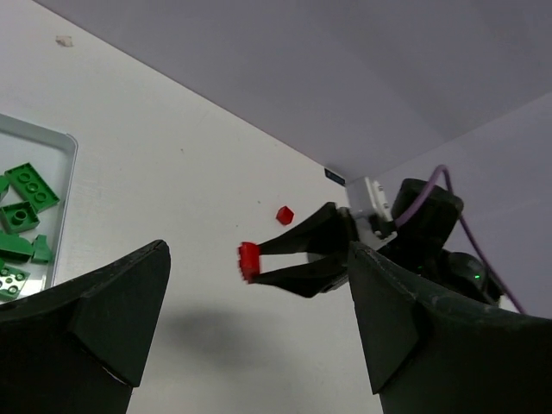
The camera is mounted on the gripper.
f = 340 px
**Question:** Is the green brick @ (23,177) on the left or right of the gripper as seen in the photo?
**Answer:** Left.

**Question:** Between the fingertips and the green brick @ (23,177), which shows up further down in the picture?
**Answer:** The fingertips.

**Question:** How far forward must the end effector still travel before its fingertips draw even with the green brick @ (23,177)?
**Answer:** 0.233 metres.

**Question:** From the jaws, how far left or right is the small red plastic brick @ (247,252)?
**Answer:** Left by 0.020 metres.

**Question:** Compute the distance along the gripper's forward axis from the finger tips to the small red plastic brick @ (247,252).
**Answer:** 0.126 metres.

